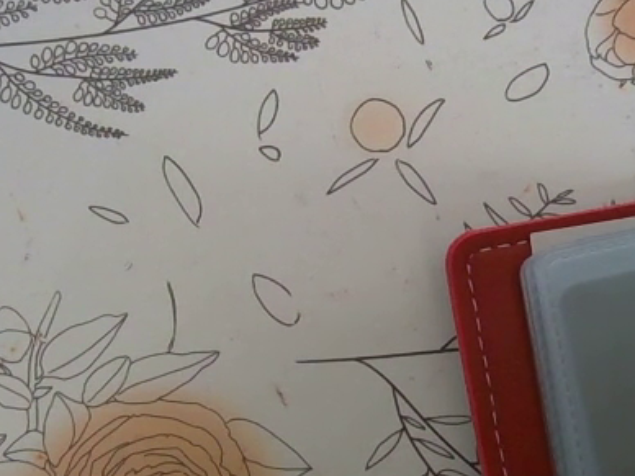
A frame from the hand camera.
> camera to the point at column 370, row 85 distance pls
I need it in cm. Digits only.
11.0
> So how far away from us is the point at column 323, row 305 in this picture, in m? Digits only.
0.109
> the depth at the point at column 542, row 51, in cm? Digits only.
10.6
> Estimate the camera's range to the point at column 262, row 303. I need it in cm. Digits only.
11.0
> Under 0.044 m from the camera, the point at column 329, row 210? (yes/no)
No
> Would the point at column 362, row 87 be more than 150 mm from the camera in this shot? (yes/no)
No
